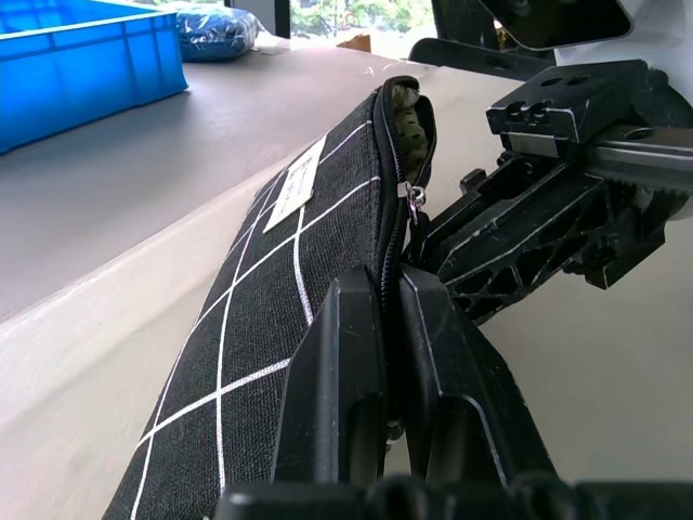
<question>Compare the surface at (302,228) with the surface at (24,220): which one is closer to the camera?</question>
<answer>Comparing how far the surface at (302,228) and the surface at (24,220) are from the camera, the nearer is the surface at (302,228).</answer>
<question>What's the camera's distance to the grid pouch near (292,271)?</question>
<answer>From where the picture was taken, the grid pouch near (292,271) is about 13.0cm away.</answer>
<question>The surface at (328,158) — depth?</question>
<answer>The camera's distance to the surface at (328,158) comes out to 16.2cm.</answer>
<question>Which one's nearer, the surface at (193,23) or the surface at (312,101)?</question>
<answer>Of the two, the surface at (193,23) and the surface at (312,101), the one nearest the camera is the surface at (312,101).</answer>
